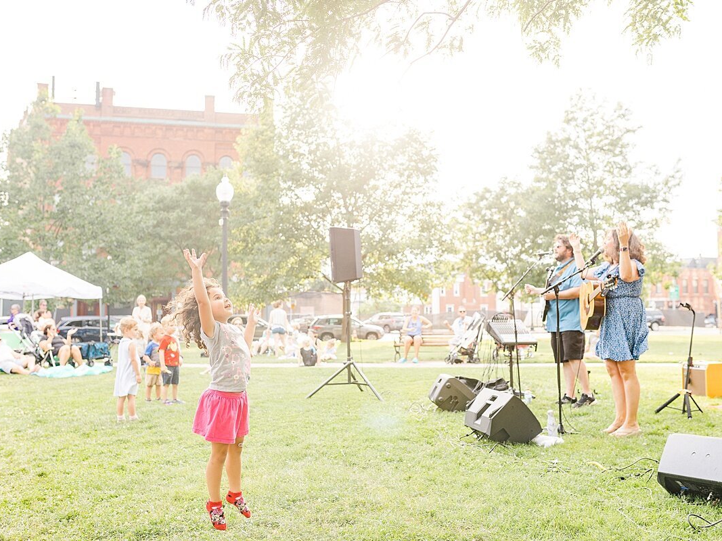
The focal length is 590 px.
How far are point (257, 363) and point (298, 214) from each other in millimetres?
9799

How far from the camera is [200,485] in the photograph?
14.5 ft

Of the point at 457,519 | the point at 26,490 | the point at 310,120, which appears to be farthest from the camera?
the point at 310,120

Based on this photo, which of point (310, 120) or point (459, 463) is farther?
point (310, 120)

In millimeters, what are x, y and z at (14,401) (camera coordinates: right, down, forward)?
(-5435, 2056, 9336)

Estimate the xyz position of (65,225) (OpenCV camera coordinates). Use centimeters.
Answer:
(-1440, -219, 2893)

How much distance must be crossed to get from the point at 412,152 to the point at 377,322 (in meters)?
16.8

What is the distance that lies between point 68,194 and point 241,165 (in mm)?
8343

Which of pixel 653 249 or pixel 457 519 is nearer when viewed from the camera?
pixel 457 519

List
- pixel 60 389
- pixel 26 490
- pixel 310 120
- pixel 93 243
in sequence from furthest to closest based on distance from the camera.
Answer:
pixel 93 243 → pixel 310 120 → pixel 60 389 → pixel 26 490

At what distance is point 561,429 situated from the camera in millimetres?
5972

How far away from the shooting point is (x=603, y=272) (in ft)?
20.7

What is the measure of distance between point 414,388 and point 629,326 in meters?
4.77

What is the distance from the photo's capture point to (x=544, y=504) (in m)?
3.85

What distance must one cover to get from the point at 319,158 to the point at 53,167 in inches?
548

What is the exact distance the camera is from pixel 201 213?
3722cm

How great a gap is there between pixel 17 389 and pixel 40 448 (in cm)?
595

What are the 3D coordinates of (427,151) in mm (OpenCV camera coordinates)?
(2895, -5122, 25219)

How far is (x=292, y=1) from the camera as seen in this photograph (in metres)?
4.69

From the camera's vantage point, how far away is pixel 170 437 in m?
6.26

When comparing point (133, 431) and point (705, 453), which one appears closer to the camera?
point (705, 453)

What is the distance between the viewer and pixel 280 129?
82.0 feet

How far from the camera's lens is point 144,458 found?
535cm
